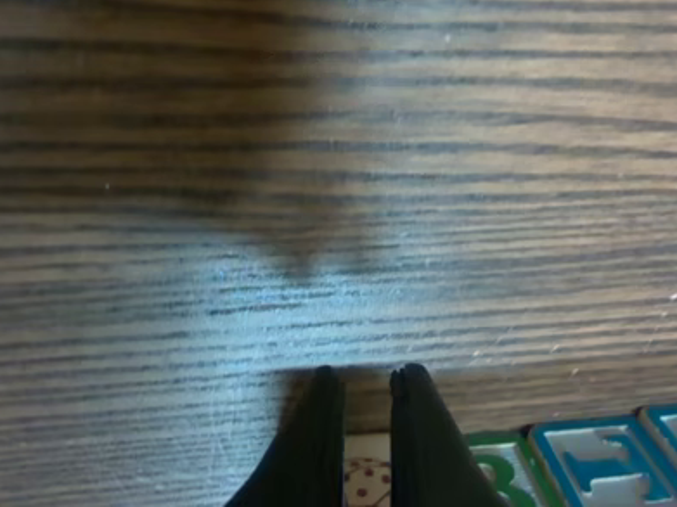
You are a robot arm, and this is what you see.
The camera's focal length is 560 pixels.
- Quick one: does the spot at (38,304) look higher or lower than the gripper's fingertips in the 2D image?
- Higher.
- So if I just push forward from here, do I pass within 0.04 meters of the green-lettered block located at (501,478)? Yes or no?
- No.
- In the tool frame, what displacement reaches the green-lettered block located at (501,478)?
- Right: 0.032 meters, down: 0.040 meters, forward: 0.014 meters.
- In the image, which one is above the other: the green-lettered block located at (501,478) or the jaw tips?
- The jaw tips.
